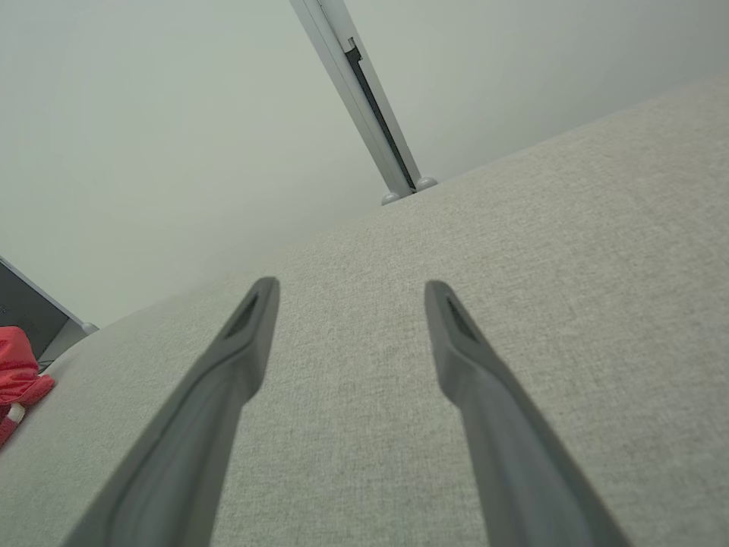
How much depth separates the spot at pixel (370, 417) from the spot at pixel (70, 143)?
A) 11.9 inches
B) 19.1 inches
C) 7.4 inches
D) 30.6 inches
B
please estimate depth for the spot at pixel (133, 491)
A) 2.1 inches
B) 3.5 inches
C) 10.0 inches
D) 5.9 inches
A
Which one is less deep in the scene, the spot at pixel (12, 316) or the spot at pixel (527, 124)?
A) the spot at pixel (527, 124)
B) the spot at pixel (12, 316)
A
